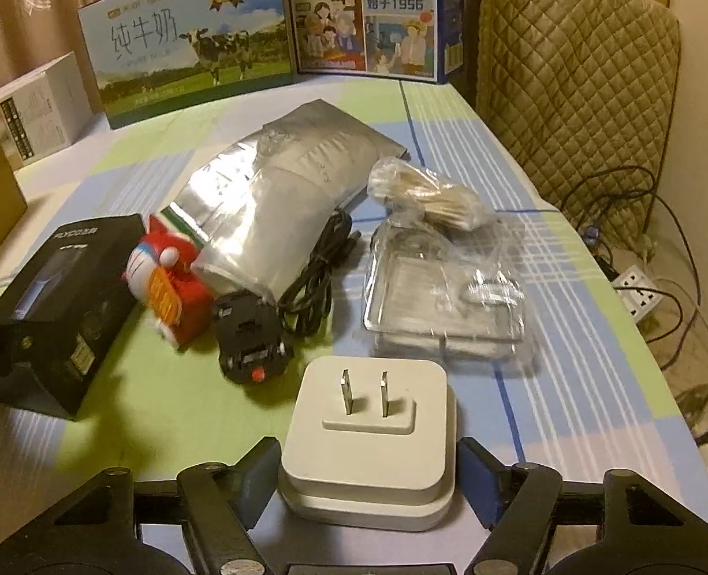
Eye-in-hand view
<question>Locate a silver foil bag with one point. (Use NOT_FOUND if it's out of view.)</question>
<answer>278,198</answer>
<question>Where along the depth axis is the white plug adapter, counting from the camera? (Use NOT_FOUND if it's out of view.)</question>
<answer>The estimated depth of the white plug adapter from the camera is 4.9 inches.</answer>
